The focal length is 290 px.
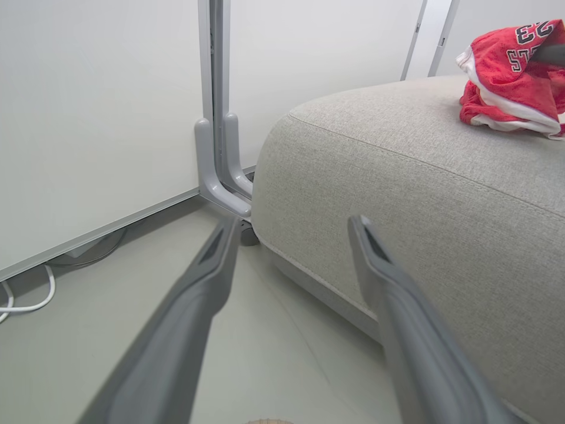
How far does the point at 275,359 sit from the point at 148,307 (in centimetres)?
24.1

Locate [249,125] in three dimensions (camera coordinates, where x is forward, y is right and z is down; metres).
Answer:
(0.747, -0.083, -0.224)

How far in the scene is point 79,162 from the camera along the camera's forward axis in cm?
48.2

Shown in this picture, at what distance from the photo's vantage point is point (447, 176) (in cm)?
28.1

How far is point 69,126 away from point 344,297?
1.603 ft

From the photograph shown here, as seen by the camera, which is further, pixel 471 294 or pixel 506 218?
pixel 471 294

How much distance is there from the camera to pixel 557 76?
0.302 metres

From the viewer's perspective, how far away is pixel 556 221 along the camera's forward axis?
9.06 inches

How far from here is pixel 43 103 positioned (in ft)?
1.343

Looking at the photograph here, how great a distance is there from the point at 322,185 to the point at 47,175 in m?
0.423

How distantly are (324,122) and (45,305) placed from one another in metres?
0.554

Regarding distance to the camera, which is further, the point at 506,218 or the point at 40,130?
the point at 40,130

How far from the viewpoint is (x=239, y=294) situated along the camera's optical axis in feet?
1.821

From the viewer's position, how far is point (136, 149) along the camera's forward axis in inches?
21.53

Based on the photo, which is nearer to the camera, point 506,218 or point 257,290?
point 506,218

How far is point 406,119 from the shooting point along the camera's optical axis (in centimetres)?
34.9

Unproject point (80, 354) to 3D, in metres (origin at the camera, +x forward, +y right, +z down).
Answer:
(0.445, -0.304, 0.214)

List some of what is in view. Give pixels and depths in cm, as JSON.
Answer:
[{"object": "pale wall", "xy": [43, 117], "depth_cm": 41.6}]
